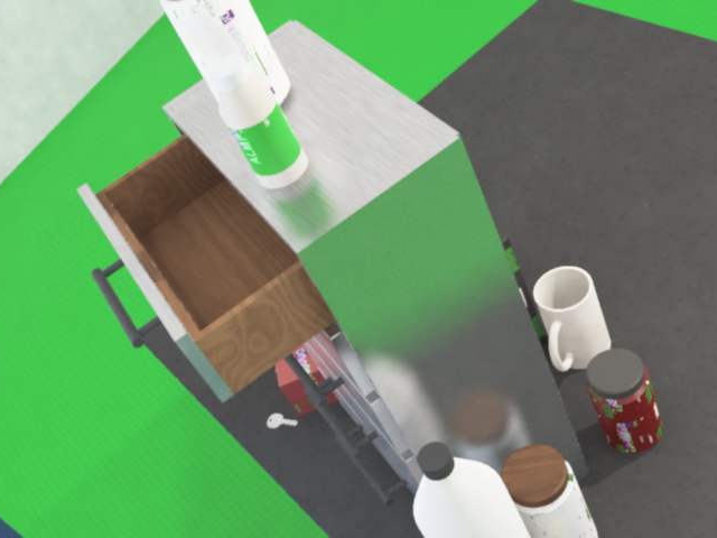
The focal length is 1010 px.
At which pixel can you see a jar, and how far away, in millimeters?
(624, 400), 1090 millimeters

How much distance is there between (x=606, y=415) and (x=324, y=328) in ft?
1.28

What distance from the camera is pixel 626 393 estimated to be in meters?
1.08

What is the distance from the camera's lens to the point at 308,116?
0.92 m

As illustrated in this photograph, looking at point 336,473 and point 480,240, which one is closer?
point 480,240

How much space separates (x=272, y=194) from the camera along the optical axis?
0.86 m

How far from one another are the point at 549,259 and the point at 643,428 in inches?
13.63

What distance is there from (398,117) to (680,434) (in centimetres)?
54.5

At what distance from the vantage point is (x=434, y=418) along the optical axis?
98.0 centimetres

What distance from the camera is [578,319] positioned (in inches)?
47.38

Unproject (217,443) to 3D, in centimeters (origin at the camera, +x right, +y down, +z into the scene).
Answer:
(-34.7, 43.0, 247.9)

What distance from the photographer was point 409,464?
1024 mm

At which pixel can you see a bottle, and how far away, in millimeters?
[258,123], 816 millimeters

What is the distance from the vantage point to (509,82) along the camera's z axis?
1.72 m

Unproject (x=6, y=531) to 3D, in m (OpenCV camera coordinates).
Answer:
(-0.554, 0.413, 1.572)

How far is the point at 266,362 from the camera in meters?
0.86

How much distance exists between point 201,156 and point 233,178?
16.4 centimetres

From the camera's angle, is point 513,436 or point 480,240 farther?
point 513,436

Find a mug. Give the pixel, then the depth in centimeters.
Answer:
[571, 324], 120.8 centimeters

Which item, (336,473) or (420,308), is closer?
(420,308)
